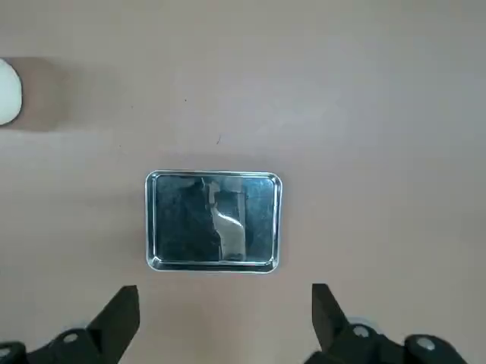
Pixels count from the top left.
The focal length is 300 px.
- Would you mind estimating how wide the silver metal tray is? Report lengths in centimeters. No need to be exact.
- 27 cm
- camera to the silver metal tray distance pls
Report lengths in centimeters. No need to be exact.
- 59 cm
